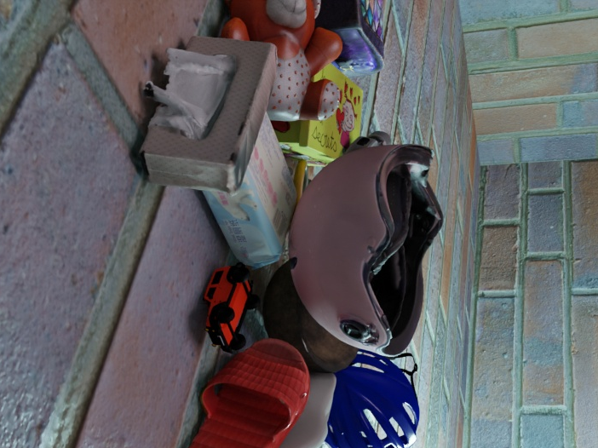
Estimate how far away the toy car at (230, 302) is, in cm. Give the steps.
Edge pixels: (227, 265), (234, 353)
Real size ≈ 9.4 cm
Size in pixels = √((234 − 227)² + (353 − 265)²) = 88 px
Focal length ≈ 780 px
Depth = focal length × real size / size in pixels = 780 × 9.4 / 88 = 83.3 cm
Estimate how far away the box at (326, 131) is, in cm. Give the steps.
Edge pixels: (352, 80), (287, 153)
Real size ≈ 13.3 cm
Size in pixels = √((352 − 287)² + (153 − 80)²) = 98 px
Depth = focal length × real size / size in pixels = 780 × 13.3 / 98 = 105.9 cm
